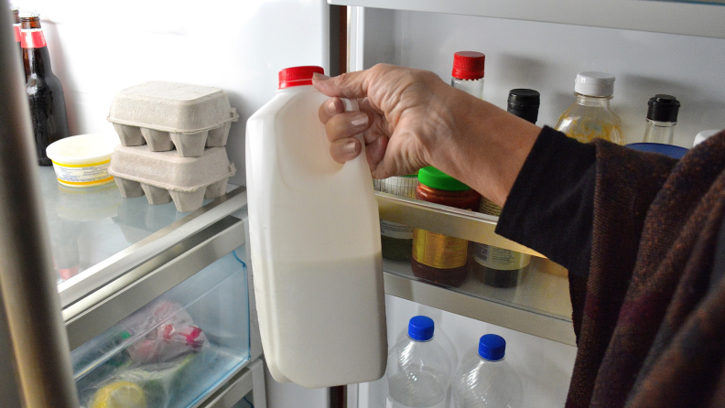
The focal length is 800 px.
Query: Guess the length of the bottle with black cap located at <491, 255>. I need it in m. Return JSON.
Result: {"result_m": 0.211}
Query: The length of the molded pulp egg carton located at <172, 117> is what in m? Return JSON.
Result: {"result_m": 0.160}
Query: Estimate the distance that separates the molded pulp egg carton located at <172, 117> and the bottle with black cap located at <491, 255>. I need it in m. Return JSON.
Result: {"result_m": 0.418}
